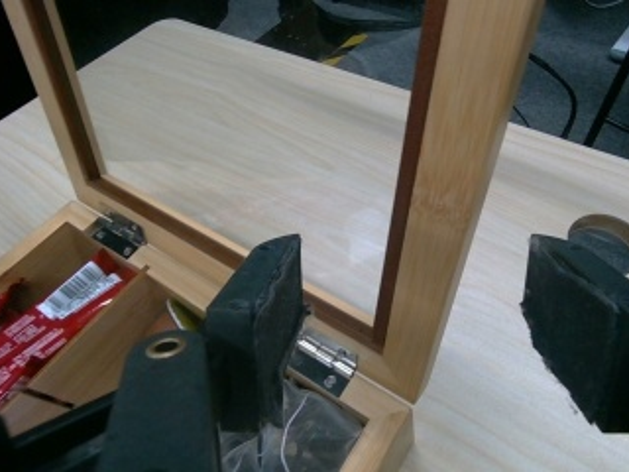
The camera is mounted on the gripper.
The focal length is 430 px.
To drag the box at (187, 260) away from the centre of the photo, which way should it be pulled, right or left?
left
Suppose a half-photo thumbnail must include the hinge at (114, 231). Which half, left or right, should it show?
left
